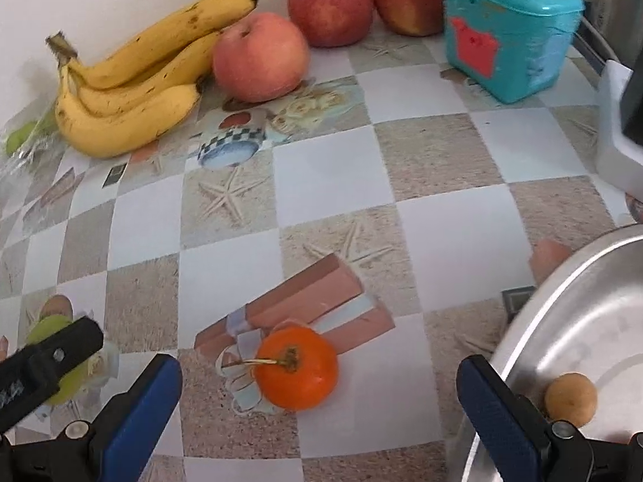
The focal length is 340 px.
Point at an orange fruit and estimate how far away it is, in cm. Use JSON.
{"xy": [299, 374], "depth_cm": 13.0}
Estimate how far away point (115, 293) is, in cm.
20.4
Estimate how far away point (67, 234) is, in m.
0.242
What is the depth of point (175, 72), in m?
0.241
